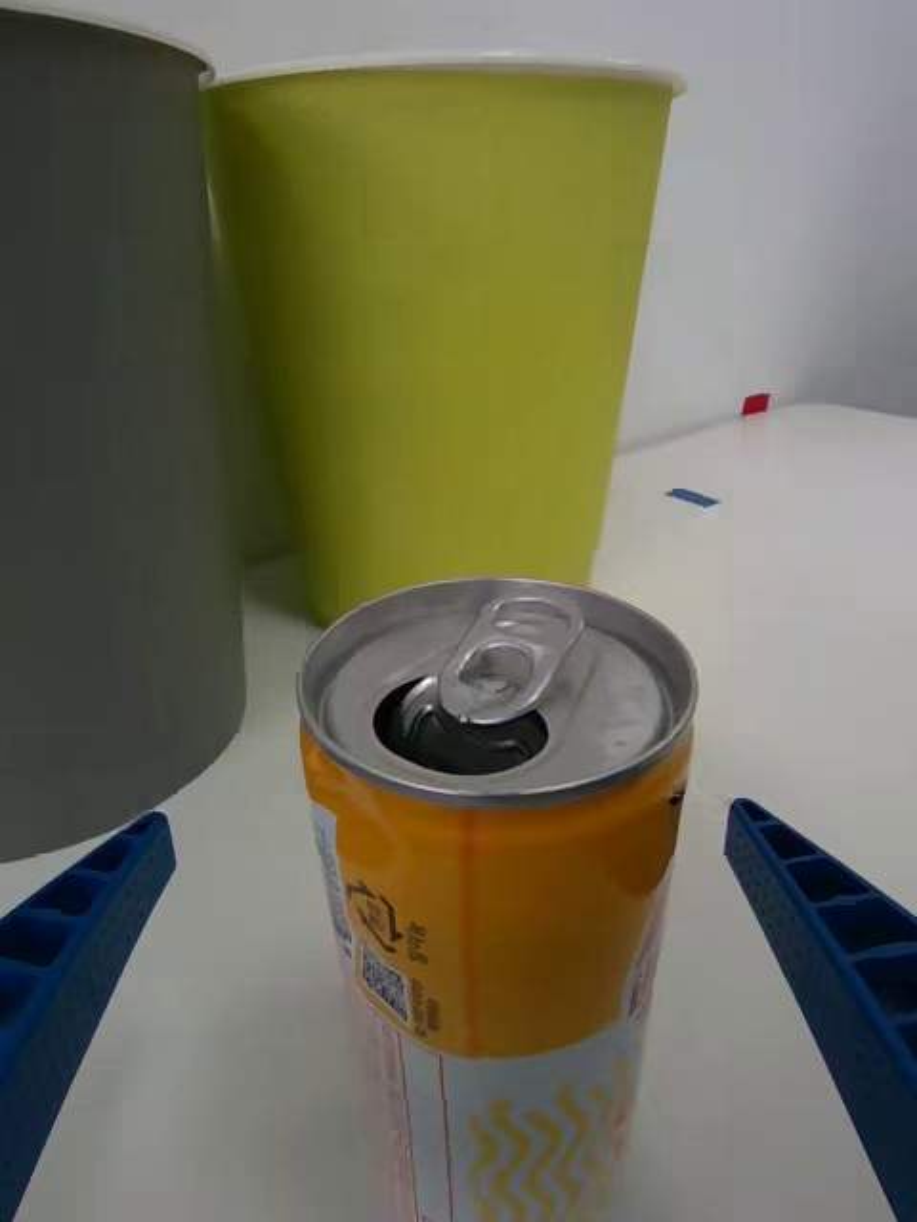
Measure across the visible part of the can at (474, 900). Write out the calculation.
True size ≈ 4.6 cm
Opposite edges: (329, 900), (663, 900)
Size in the image = 663 − 329 = 334 px
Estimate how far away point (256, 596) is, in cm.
42.5
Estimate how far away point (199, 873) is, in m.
0.24
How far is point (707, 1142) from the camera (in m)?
0.17
